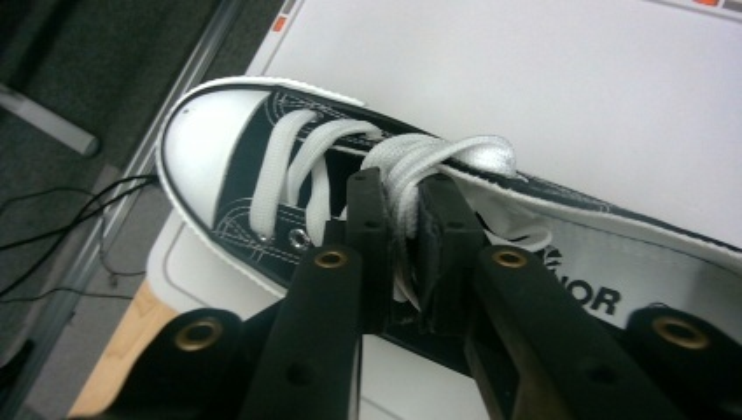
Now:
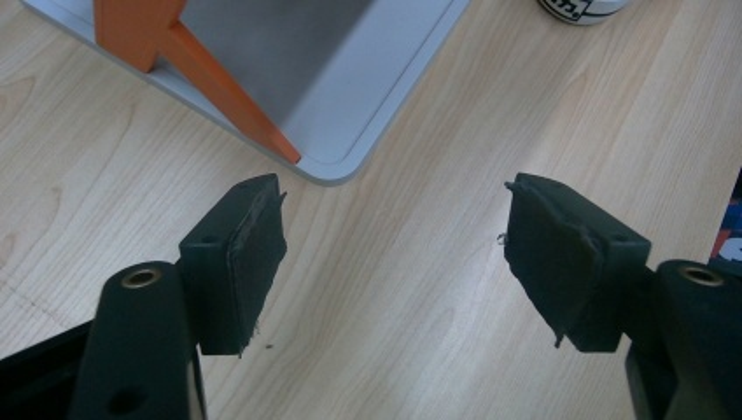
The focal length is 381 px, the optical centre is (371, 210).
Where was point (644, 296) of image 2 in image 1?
on the gripper
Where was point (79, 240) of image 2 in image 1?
out of view
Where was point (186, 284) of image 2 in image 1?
on the gripper
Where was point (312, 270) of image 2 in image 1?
out of view
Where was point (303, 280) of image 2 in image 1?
out of view
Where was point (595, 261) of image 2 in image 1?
on the gripper
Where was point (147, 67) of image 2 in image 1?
hidden
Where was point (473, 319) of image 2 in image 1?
out of view
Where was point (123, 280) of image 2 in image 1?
on the gripper
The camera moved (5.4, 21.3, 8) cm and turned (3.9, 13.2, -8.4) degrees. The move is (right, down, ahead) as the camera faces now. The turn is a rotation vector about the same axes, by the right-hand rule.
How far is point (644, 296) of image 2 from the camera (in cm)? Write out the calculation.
In image 1: it moves with the camera, so can't triangulate
Estimated depth ≈ 7.1 cm
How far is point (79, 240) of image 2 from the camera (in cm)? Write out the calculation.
In image 1: out of view, so can't triangulate
Estimated depth ≈ 21.2 cm
